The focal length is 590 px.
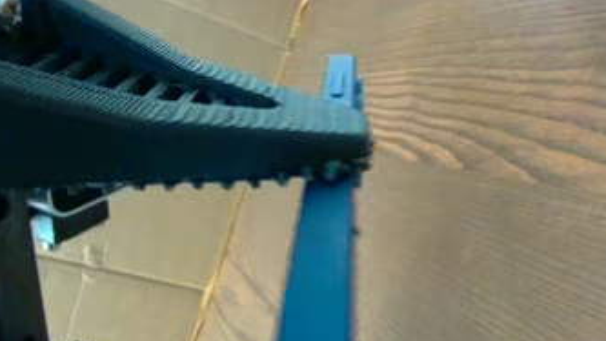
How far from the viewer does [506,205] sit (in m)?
0.350

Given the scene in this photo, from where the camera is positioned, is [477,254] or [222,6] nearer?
[477,254]

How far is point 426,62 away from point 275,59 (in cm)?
42.1

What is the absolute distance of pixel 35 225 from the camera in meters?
0.170

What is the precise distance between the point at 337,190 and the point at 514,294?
275 millimetres

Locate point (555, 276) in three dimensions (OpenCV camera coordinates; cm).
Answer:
(13.2, 5.5, 29.8)

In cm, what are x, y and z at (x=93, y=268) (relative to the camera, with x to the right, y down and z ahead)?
(-29.1, 13.9, 83.8)

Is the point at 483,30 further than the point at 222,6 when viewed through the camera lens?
No

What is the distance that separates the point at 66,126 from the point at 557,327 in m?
0.278

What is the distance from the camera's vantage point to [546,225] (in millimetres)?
316

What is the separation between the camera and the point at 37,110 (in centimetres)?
7.1

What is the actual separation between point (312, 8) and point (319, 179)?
0.800 meters

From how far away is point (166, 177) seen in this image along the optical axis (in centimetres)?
7.9

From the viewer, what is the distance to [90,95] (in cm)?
7.5

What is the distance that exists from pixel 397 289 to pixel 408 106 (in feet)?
0.518

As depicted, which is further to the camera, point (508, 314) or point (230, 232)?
point (230, 232)

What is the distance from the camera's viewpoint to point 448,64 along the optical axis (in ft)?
1.514

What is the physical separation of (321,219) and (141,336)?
34.10 inches

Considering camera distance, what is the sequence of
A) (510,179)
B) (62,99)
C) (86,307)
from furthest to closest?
(86,307) → (510,179) → (62,99)

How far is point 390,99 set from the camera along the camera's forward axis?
537 mm

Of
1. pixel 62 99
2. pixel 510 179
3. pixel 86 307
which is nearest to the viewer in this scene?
pixel 62 99

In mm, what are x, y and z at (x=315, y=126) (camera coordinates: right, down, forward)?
(2, -6, 84)

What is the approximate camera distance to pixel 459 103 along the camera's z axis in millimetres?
431
